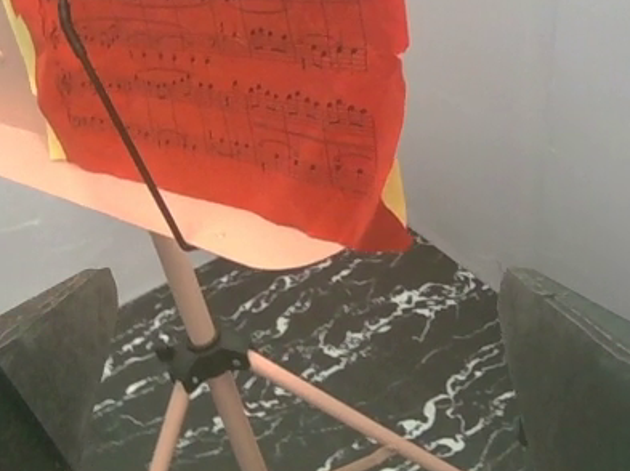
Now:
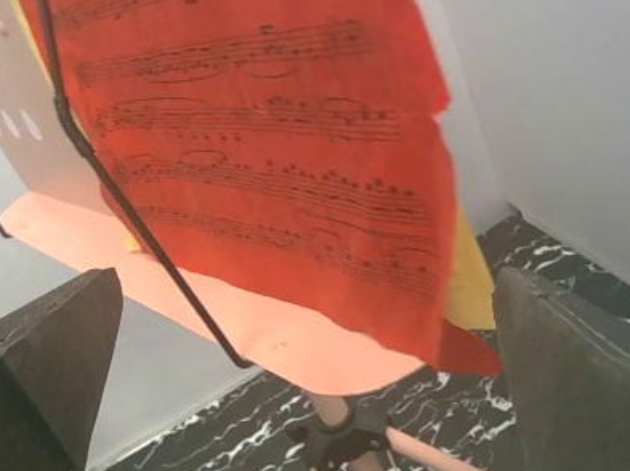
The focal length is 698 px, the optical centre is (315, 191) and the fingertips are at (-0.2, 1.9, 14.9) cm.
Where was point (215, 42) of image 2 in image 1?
out of view
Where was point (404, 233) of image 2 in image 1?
[352, 142]
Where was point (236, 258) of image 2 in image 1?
[175, 166]
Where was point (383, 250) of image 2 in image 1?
[330, 156]
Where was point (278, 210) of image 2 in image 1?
[232, 124]
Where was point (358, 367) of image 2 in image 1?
[286, 252]
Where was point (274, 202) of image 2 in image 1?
[231, 117]
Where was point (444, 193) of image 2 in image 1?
[394, 111]
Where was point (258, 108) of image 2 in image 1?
[237, 36]
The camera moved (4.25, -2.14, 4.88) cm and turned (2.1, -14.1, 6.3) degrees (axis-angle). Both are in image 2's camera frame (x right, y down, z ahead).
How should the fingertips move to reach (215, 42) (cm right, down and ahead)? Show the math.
Same point in image 1: out of view, so can't triangulate
Depth by eye ≈ 18.9 cm
Right of the camera = (x - centre x) × depth / focal length = (215 - 315) × 18.9 / 698 = -2.7 cm
Down from the camera = (y - centre y) × depth / focal length = (42 - 191) × 18.9 / 698 = -4.0 cm
From the fingertips = (right, down, depth) - fingertips = (-2.7, -4.0, 18.9) - (-0.2, 1.9, 14.9) = (-2.5, -5.9, 4.0) cm
Between the fingers? no
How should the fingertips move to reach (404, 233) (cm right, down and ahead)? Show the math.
Same point in image 1: (352, 142)
Lens distortion: small
Without the rotation = (352, 142) rotated by (-2.1, 14.1, -6.3) degrees = (525, 152)
Disparity in x = 525 - 404 = 121 px
Pixels from centre = 525 - 315 = 210 px
Depth = (focal length × move right - pixels from centre × move ahead) / disparity = (698 × 4.25 - 210 × 4.88) / 121 = (2966.5 - 1024.8) / 121 = 1941.7 / 121 = 16.0 cm
Right of the camera = (x - centre x) × depth / focal length = (404 - 315) × 16.0 / 698 = 2.0 cm
Down from the camera = (y - centre y) × depth / focal length = (233 - 191) × 16.0 / 698 = 1.0 cm
From the fingertips = (right, down, depth) - fingertips = (2.0, 1.0, 16.0) - (-0.2, 1.9, 14.9) = (2.2, -0.9, 1.1) cm
Between the fingers? maybe
